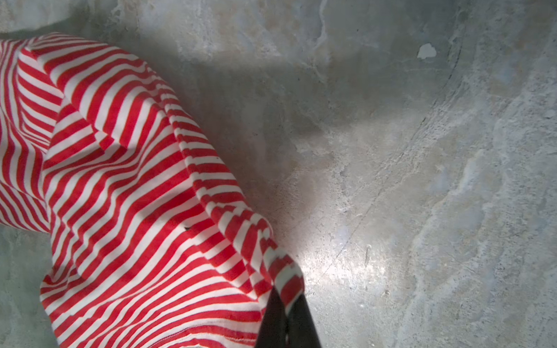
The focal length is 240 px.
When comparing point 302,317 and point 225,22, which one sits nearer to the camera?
point 302,317

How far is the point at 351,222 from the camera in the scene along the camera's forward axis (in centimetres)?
15.6

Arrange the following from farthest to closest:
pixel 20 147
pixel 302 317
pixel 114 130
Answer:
pixel 20 147, pixel 114 130, pixel 302 317

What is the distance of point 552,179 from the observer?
0.398ft

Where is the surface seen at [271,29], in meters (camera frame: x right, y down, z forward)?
(-0.004, -0.080, 0.137)

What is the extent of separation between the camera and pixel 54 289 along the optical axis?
0.675 feet

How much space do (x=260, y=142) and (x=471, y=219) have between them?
0.131 m

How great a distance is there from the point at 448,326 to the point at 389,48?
0.546 ft

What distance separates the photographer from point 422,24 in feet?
0.385

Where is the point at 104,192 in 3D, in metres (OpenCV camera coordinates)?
(-0.119, 0.011, 0.170)

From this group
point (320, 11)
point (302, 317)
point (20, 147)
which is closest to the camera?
point (302, 317)

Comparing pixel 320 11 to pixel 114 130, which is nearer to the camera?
pixel 320 11

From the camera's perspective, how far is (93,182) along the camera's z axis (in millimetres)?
170

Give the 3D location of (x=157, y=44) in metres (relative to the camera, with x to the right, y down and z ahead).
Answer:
(-0.080, -0.081, 0.158)

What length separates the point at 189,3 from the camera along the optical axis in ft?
0.475

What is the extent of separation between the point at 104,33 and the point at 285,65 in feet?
0.433

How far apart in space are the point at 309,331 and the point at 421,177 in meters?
0.107

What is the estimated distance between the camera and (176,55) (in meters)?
0.156

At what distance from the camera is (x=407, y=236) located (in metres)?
0.149

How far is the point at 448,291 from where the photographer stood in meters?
0.152

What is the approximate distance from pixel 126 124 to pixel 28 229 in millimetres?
165
